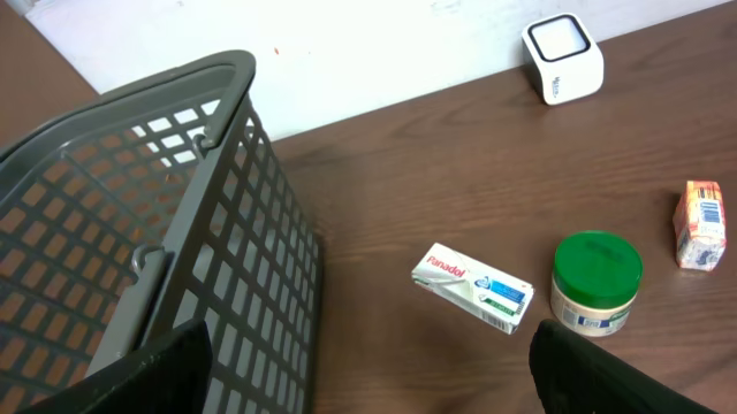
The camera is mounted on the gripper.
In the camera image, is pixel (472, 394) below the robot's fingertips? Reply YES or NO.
YES
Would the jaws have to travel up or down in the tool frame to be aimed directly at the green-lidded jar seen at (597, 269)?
down
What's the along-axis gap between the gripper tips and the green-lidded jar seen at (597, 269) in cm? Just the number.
18.3
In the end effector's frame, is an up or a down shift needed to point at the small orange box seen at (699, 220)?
down
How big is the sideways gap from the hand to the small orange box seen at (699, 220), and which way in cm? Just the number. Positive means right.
30.3
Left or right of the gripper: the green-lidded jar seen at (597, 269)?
right
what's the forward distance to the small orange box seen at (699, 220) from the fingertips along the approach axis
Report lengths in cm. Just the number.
23.1
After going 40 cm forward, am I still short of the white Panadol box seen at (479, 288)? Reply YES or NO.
NO
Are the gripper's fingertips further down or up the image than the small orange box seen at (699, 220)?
down
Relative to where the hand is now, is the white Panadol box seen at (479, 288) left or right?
right
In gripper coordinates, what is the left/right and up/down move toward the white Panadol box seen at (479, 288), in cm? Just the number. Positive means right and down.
(11.2, 17.4)
